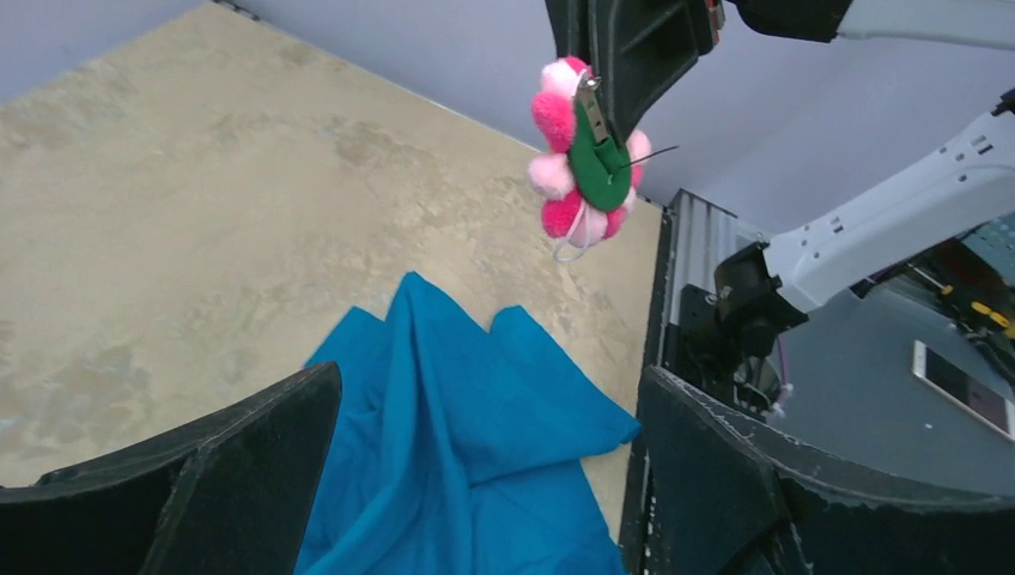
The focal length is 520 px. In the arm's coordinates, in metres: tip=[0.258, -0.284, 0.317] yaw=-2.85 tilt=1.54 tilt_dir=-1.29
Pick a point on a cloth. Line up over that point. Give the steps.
Cloth: at (456, 491)
Going straight down, the gripper lands: below the image
Gap right in the image ≈ 0.037 m
Gap up in the image ≈ 0.055 m
Image right, in the arm's axes = (cos(yaw), sin(yaw)) = (cos(-2.85), sin(-2.85)) = (-0.958, -0.287)
Image up, in the arm's axes = (-sin(yaw), cos(yaw)) = (0.287, -0.958)
Move = gap right · image right + gap up · image up = 0.037 · (-0.958, -0.287) + 0.055 · (0.287, -0.958) = (-0.020, -0.063) m
Target = tip + move = (0.258, -0.284) + (-0.020, -0.063) = (0.238, -0.347) m
Length of the move = √((-0.020)² + (-0.063)²) = 0.066 m
Lined up before moving (within 0.02 m)? 0.066 ≥ 0.02, so no
